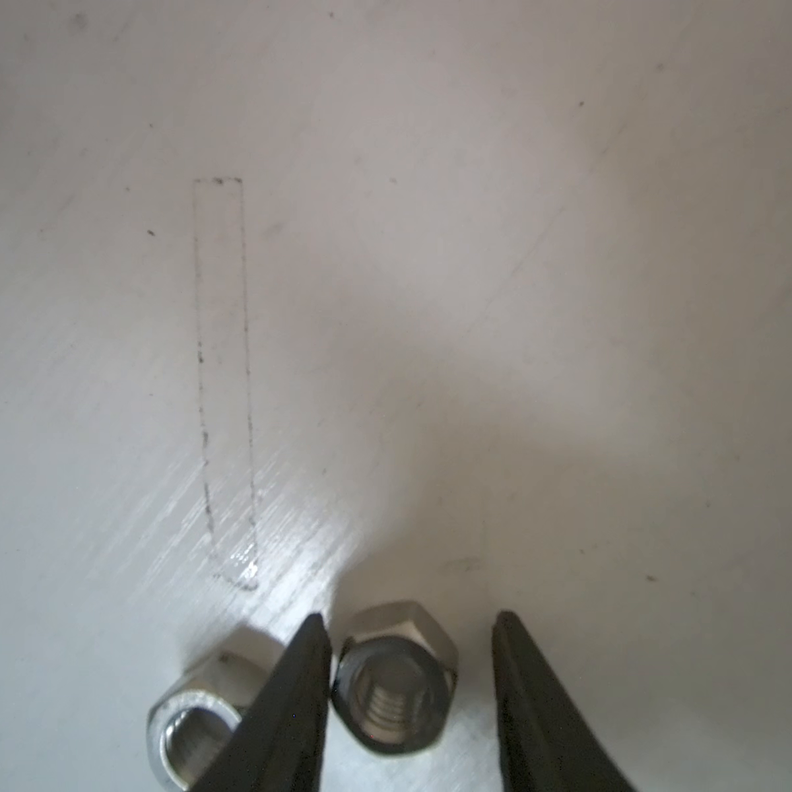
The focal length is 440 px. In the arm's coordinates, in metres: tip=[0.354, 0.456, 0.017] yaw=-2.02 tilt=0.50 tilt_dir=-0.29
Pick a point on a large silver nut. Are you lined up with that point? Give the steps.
Large silver nut: pixel (195, 716)
Spot straight below the gripper: (405, 638)
Gap right in the image ~ -0.046 m
Gap up in the image ~ -0.018 m
Image right, in the arm's axes = (cos(yaw), sin(yaw)) = (cos(-2.02), sin(-2.02)) = (-0.434, -0.901)
Image up, in the arm's axes = (-sin(yaw), cos(yaw)) = (0.901, -0.434)
Move = gap right * image right + gap up * image up = -0.046 * (-0.434, -0.901) + (-0.018) * (0.901, -0.434) = (0.004, 0.049) m
New position = tip + move = (0.354, 0.456) + (0.004, 0.049) = (0.358, 0.505) m
Distance to move = sqrt(0.004**2 + 0.049**2) = 0.049 m
Lined up (within 0.02 m)? 0.049 >= 0.02, so no
